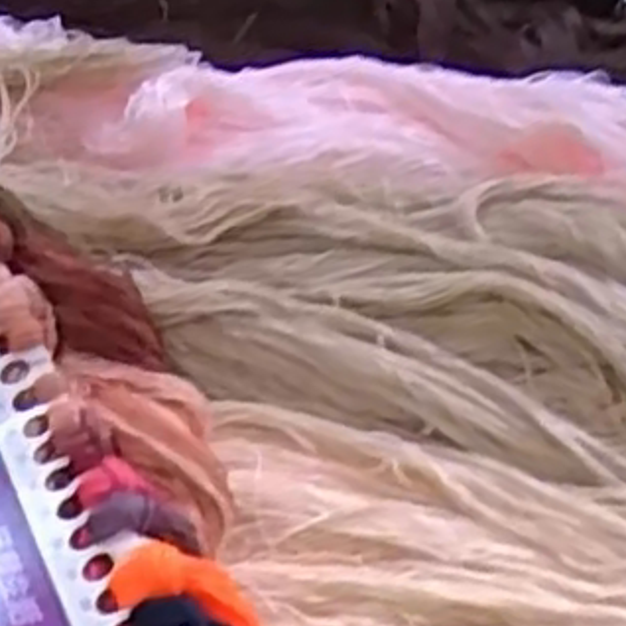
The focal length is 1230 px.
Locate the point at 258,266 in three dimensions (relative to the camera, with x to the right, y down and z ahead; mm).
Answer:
(-22, -19, 501)

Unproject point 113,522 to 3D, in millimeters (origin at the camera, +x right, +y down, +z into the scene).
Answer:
(-66, 69, 406)

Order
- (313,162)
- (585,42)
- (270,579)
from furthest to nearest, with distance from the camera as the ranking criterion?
(585,42) → (313,162) → (270,579)

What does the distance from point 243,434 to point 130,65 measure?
0.191m

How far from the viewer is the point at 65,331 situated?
463 mm

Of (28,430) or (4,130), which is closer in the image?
(28,430)

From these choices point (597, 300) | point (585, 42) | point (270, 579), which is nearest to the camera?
point (270, 579)

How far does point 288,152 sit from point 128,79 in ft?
0.264

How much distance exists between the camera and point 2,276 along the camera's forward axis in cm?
47.2

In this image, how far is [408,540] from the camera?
0.441 meters

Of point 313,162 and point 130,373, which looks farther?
point 313,162

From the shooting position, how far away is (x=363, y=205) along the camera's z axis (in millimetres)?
527

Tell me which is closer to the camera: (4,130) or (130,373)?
(130,373)

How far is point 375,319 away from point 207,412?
0.078m

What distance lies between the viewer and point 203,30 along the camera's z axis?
0.620 meters

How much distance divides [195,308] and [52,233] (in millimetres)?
68

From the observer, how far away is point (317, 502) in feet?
1.450

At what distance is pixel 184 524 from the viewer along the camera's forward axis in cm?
41.8

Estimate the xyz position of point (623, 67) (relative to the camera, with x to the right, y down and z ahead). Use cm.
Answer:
(14.8, -11.7, 59.6)

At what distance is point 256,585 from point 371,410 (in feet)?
0.263

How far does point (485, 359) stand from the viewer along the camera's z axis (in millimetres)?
492

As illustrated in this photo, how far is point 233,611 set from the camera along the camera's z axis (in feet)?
1.297

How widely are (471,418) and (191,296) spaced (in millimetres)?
114
